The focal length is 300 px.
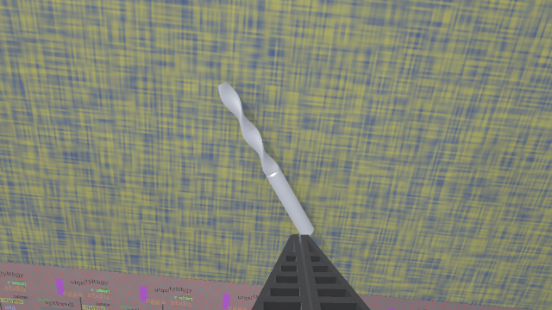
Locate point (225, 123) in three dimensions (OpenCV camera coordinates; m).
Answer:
(-0.033, -0.021, 0.196)

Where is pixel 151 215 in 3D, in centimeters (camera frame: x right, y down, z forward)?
(-9.2, 4.5, 21.8)

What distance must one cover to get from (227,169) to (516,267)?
232 mm

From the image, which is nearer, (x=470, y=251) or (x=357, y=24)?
(x=357, y=24)

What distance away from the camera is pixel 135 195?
0.699 feet

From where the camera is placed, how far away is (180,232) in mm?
222

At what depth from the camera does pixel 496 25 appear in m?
0.175

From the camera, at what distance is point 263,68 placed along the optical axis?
185 mm

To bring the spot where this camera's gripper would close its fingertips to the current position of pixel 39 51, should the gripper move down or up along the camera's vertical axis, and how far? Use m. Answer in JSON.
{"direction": "up", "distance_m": 0.098}

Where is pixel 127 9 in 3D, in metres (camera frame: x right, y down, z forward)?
(-0.088, -0.086, 0.176)

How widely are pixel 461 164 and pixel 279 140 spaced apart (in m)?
0.125

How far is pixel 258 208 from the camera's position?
0.705 feet

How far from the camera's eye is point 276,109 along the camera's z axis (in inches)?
7.58

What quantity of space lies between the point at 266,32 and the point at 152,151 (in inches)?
4.29

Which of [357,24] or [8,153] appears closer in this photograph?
[357,24]

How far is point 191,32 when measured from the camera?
179 millimetres

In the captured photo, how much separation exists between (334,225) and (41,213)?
0.708 feet

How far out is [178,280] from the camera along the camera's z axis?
1156mm

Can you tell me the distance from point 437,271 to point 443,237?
0.101ft

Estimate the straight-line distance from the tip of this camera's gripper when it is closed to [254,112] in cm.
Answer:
10.0

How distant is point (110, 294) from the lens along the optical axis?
1.182m

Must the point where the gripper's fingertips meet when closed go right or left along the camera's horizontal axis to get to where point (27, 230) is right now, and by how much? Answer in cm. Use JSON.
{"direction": "left", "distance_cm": 19.7}

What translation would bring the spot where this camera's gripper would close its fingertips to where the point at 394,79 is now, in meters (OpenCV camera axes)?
(0.065, -0.081, 0.067)

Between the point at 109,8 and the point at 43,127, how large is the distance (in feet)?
0.304
